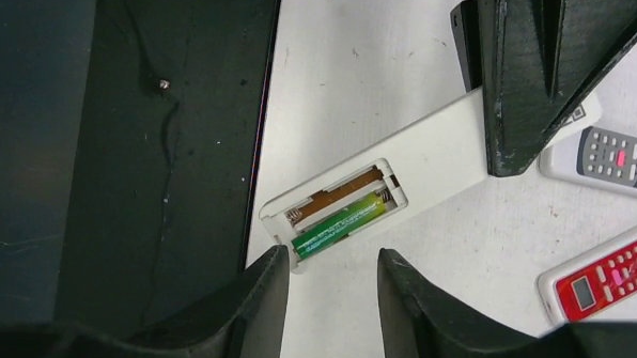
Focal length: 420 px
Operator: State the lateral offset of the green battery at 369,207 with respect to the gripper tips.
Robot: 1.6 cm to the right.
Operator: What is the depth gap between the gripper fingertips and the white remote control at 596,158, along the approach direction only?
Robot: Approx. 18.8 cm.
Operator: how far sideways is the white remote control at 596,158 from the tool tip
Robot: 23.0 cm to the right.
Operator: How far does the hand have to reach forward to get level with the green battery?
Robot: Approx. 3.4 cm.
